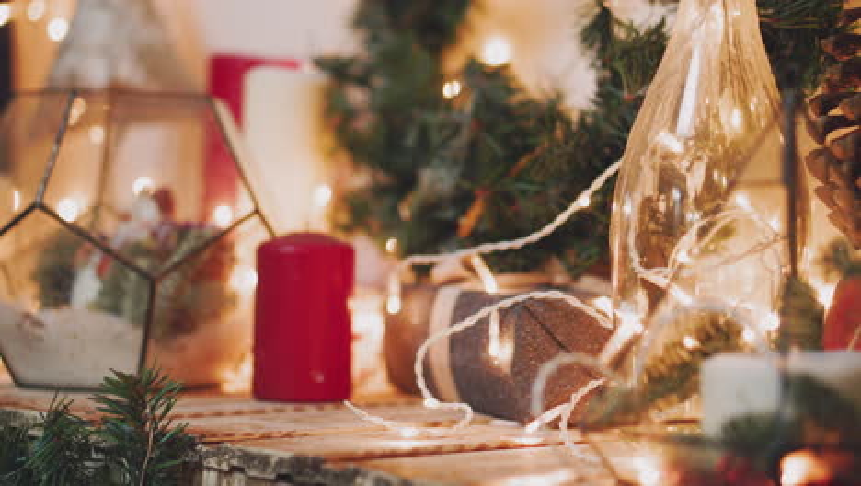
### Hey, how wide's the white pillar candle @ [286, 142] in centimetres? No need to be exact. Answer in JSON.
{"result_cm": 6}

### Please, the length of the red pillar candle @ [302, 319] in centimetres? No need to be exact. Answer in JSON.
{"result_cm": 10}

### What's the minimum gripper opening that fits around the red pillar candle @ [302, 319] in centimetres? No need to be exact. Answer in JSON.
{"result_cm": 5}

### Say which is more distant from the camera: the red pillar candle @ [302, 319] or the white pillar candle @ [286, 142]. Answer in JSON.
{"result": "white pillar candle"}

